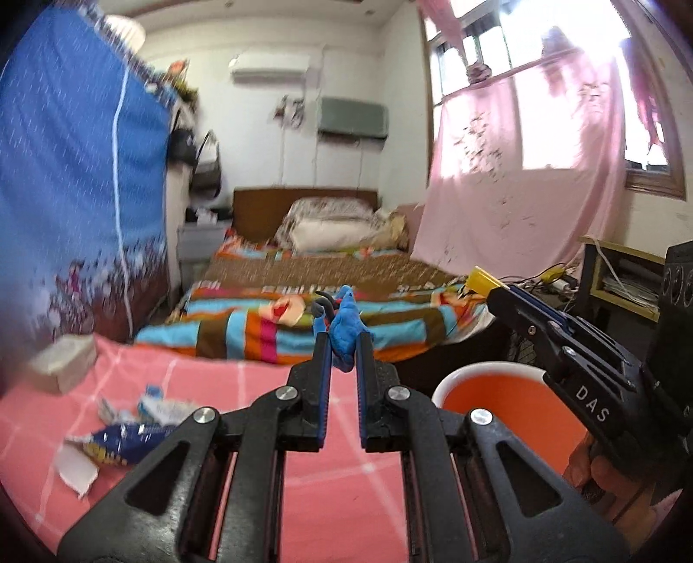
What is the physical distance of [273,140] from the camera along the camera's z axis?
231.6cm

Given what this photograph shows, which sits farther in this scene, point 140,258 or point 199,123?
point 199,123

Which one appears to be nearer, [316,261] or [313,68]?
[316,261]

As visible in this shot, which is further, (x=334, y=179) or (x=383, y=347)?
(x=334, y=179)

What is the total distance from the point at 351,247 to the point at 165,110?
1.75m

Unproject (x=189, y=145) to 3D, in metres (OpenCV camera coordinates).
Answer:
(-1.104, -0.948, 1.533)

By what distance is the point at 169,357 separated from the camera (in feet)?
1.09

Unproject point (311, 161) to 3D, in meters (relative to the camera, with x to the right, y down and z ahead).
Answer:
(-0.302, -1.138, 2.463)

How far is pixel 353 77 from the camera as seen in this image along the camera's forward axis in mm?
2324

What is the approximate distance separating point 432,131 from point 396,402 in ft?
6.93

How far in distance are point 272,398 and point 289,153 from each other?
8.780 ft

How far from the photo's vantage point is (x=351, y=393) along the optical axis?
305mm

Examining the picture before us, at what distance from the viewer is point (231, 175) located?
2.29 m

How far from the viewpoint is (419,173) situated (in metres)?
1.96

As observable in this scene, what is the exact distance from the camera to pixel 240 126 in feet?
7.19

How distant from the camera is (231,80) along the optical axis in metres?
2.02

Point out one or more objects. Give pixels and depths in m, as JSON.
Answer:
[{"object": "pink checked bench", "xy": [321, 477], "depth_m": 0.177}, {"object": "round orange bin", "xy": [511, 409], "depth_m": 0.363}, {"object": "crumpled blue rubbery scrap", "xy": [347, 331], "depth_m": 0.115}]

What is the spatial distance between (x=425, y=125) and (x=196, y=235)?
2.02 meters
